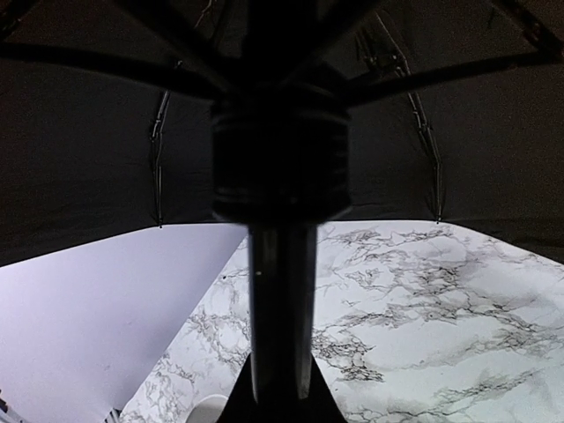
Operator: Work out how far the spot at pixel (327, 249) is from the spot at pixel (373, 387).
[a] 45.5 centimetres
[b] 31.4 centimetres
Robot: b
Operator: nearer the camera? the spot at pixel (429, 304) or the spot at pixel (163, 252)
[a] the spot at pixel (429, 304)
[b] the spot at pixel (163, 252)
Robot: a
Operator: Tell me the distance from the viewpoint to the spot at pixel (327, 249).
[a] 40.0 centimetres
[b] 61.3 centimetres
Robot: b
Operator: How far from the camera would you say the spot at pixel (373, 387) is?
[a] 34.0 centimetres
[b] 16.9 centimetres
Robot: a
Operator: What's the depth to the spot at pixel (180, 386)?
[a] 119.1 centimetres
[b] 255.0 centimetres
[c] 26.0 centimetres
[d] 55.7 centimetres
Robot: d
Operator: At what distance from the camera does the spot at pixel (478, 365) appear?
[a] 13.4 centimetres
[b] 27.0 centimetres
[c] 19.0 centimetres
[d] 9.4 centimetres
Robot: b
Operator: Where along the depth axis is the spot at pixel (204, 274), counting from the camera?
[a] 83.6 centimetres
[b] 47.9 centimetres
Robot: a
